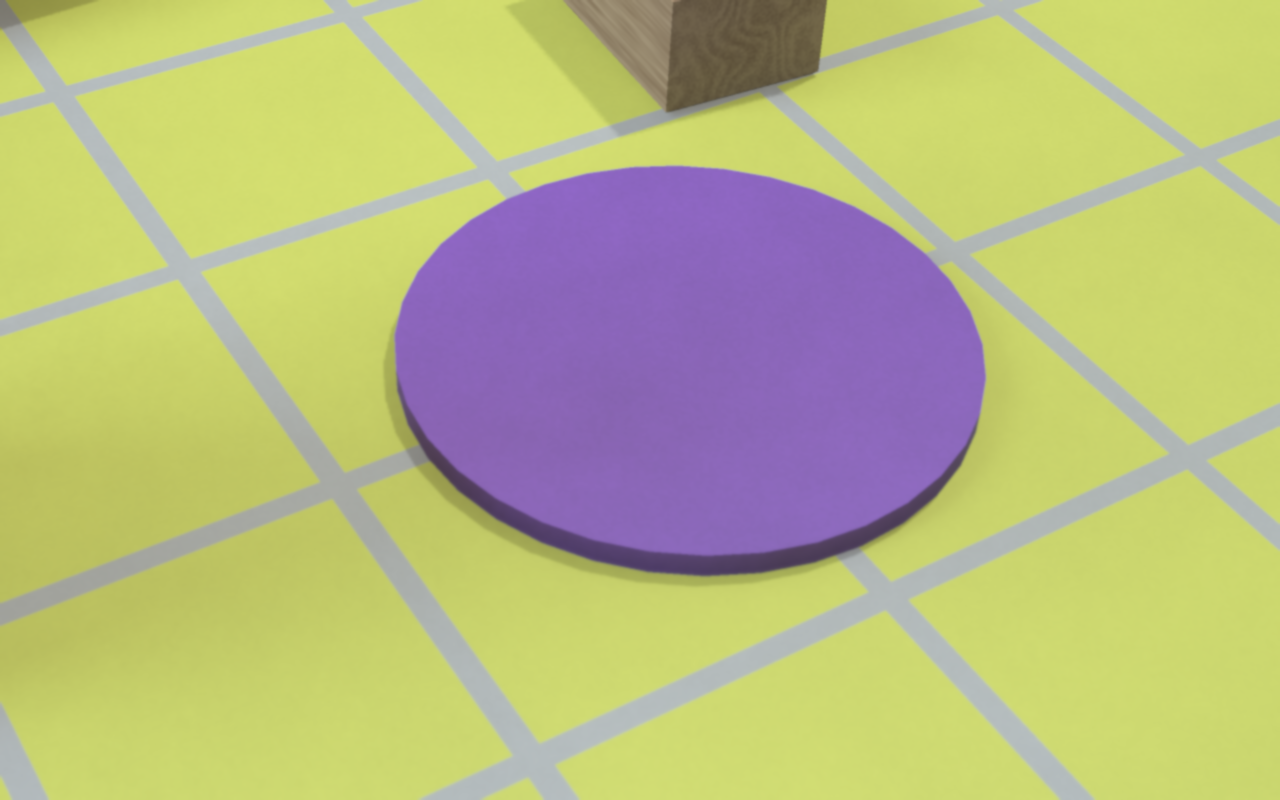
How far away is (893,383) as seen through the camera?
0.945ft

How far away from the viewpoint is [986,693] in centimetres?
25.2

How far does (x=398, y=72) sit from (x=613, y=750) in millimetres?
149

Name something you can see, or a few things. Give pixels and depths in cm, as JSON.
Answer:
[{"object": "coaster", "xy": [689, 370], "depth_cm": 28.8}]

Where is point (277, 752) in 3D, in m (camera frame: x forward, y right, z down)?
(0.240, -0.043, 0.042)

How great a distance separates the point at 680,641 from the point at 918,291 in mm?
76

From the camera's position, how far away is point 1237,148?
0.343 meters

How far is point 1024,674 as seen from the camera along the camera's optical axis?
0.835ft

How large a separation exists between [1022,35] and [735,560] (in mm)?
146

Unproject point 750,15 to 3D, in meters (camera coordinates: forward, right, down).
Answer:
(0.336, 0.018, -0.064)

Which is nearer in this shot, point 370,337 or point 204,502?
point 204,502

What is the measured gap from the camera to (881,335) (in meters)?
0.296

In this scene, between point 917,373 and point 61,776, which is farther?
point 917,373

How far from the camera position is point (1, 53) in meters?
0.346

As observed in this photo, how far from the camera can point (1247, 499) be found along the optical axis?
28.0 centimetres

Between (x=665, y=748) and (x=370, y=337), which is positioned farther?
(x=370, y=337)

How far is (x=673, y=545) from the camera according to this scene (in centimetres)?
26.3
